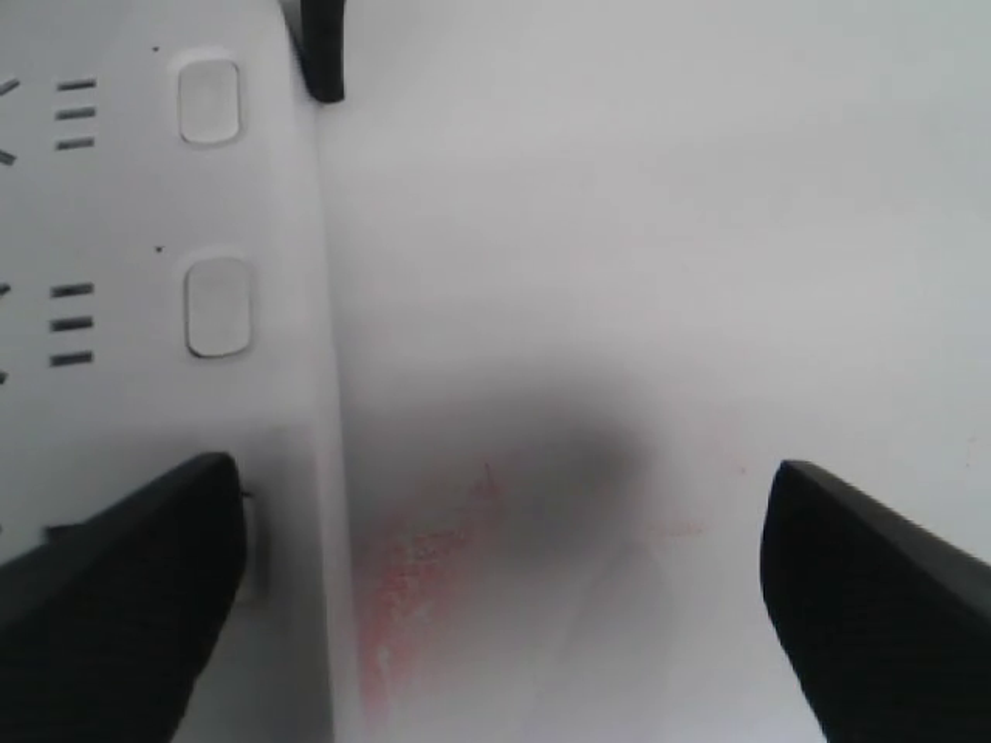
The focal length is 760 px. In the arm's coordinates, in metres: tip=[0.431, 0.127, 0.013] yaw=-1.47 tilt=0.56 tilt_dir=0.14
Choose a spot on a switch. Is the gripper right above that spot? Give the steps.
Switch: at (219, 282)
Going straight down, the gripper lands at: (502, 541)
Error right in the image ≈ -0.050 m
Error up in the image ≈ 0.044 m
Image right, in the arm's axes = (cos(yaw), sin(yaw)) = (cos(-1.47), sin(-1.47)) = (0.101, -0.995)
Image up, in the arm's axes = (-sin(yaw), cos(yaw)) = (0.995, 0.101)
Move = error right × image right + error up × image up = -0.050 × (0.101, -0.995) + 0.044 × (0.995, 0.101) = (0.039, 0.054) m
Target = tip + move = (0.431, 0.127) + (0.039, 0.054) = (0.470, 0.181) m
Distance to move = √(0.039² + 0.054²) = 0.067 m
Lined up (within 0.02 m)? 0.067 ≥ 0.02, so no
